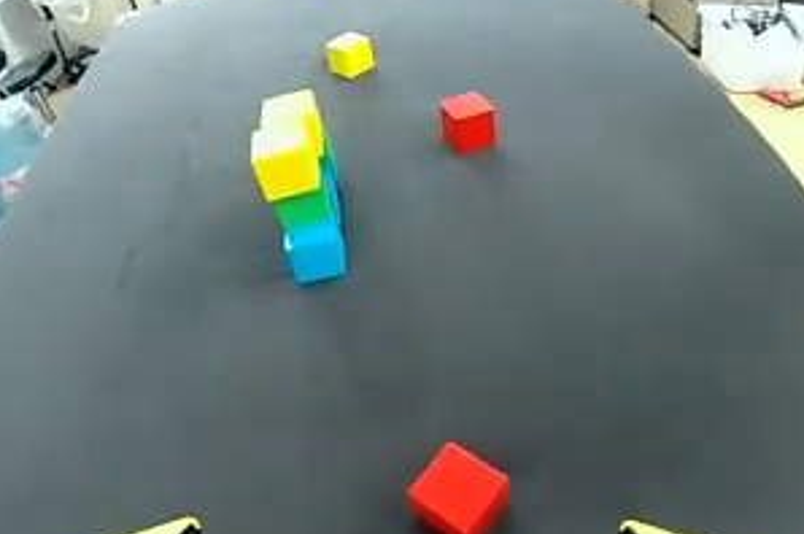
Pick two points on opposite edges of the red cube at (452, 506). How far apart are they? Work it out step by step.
Real size: about 3.6 cm
Endpoints: (435, 532), (483, 460)
Apparent size = sqrt((483 - 435)^2 + (532 - 460)^2) = 87 px
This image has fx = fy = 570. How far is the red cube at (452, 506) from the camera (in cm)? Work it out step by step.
Distance = focal length * real size / apparent size = 570 * 3.6 / 87 = 23.6 cm
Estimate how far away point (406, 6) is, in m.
0.57
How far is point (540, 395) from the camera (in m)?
0.28
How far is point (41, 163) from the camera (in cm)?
50.8
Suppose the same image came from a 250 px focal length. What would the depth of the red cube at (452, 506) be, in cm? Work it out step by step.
Distance = focal length * real size / apparent size = 250 * 3.6 / 87 = 10.3 cm
